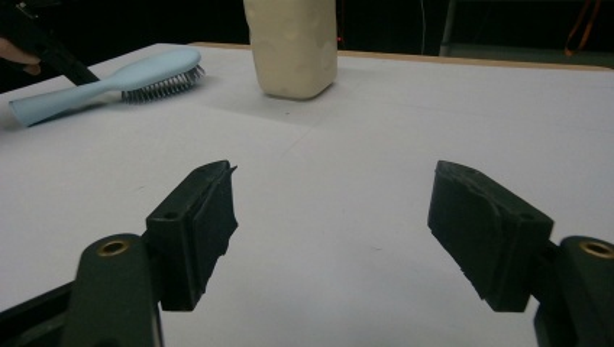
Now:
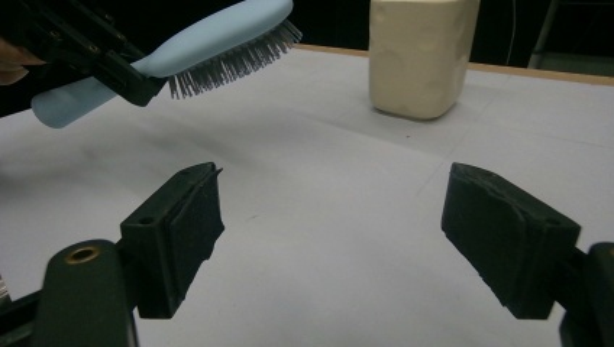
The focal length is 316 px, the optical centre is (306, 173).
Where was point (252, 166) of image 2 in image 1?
[147, 150]
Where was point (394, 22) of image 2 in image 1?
[263, 16]
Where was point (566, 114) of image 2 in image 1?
[416, 87]
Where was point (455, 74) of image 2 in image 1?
[322, 59]
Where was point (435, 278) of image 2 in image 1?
[278, 211]
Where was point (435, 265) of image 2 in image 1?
[281, 202]
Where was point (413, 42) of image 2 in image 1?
[280, 33]
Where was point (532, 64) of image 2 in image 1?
[442, 54]
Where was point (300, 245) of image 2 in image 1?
hidden
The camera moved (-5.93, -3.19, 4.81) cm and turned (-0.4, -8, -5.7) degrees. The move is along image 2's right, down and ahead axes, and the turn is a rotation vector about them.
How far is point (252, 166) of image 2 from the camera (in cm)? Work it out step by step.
In image 1: (147, 150)
Lens distortion: small
With the camera's turn undone = (147, 150) rotated by (0.4, 8, 5.7) degrees = (202, 136)
Parallax in x = 202 - 252 = -50 px
Pixels from centre = 202 - 306 = -104 px
Depth = (focal length * move right - pixels from centre * move ahead) / parallax = (316 * (-5.93) - (-104) * 4.81) / (-50) = (-1873.88 - (-500.24)) / (-50) = -1373.64 / (-50) = 27.5 cm
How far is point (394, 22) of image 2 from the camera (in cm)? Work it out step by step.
In image 1: (263, 16)
Lens distortion: small
With the camera's turn undone = (263, 16) rotated by (0.4, 8, 5.7) degrees = (323, 13)
Parallax in x = 323 - 394 = -71 px
Pixels from centre = 323 - 306 = 17 px
Depth = (focal length * move right - pixels from centre * move ahead) / parallax = (316 * (-5.93) - 17 * 4.81) / (-71) = (-1873.88 - 81.77) / (-71) = -1955.65 / (-71) = 27.5 cm
